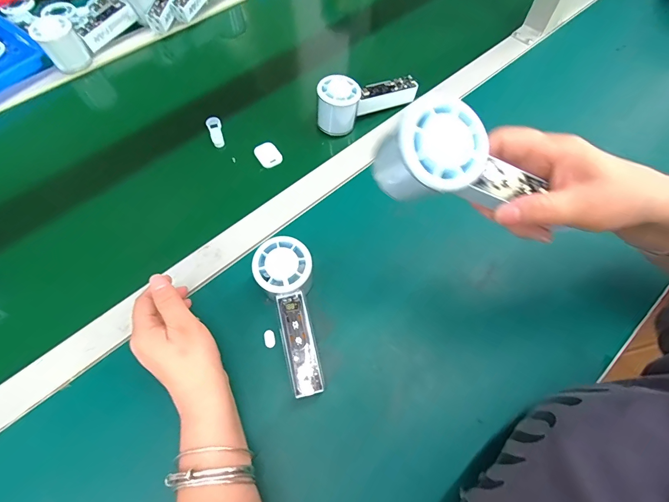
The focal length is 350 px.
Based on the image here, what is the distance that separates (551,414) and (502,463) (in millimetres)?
52

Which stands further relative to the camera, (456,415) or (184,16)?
(184,16)

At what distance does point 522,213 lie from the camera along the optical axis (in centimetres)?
23.2

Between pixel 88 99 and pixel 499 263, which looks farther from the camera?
pixel 88 99

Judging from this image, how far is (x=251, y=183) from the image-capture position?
60.8 cm

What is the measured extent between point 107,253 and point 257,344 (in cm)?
32.2

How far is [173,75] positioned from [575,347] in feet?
2.501

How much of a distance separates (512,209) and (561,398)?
15.9 centimetres

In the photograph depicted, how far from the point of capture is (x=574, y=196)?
224 mm

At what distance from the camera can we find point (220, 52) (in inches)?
26.57

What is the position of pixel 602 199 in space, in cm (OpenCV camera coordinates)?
(17.3, -3.3, 22.5)

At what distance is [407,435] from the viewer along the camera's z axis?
1.110 ft

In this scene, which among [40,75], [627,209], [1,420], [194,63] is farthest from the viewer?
[194,63]

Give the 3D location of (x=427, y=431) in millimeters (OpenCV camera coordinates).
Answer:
(91, 176, 338)

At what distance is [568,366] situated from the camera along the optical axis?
0.365 metres

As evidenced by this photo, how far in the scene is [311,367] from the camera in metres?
0.321

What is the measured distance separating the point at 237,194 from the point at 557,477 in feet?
1.824

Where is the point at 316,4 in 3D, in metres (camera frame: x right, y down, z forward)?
(-0.076, -1.016, 1.430)

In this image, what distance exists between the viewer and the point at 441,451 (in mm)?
328

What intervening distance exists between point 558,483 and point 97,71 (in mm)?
794

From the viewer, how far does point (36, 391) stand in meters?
0.343

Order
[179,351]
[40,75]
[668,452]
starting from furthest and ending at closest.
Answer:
[40,75] → [179,351] → [668,452]

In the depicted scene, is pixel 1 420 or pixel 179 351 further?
pixel 1 420
